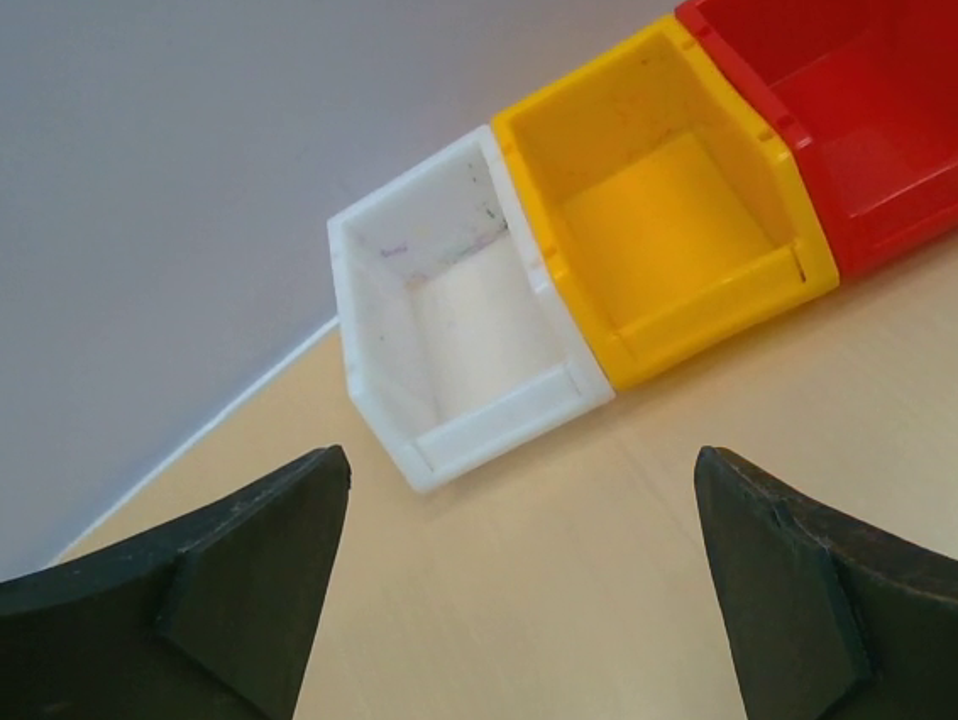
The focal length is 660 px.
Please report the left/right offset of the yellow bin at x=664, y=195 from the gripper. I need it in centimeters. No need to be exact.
8 cm to the right
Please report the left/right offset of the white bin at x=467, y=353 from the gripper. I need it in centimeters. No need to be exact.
4 cm to the left
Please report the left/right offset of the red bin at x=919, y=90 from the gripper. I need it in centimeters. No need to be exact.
21 cm to the right
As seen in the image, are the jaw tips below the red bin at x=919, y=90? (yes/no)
yes
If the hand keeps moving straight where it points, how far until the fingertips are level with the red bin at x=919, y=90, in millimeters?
274 mm
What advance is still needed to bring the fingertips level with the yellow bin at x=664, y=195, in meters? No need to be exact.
0.27 m
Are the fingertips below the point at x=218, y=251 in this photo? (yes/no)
yes
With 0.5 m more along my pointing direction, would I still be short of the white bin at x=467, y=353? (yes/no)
no
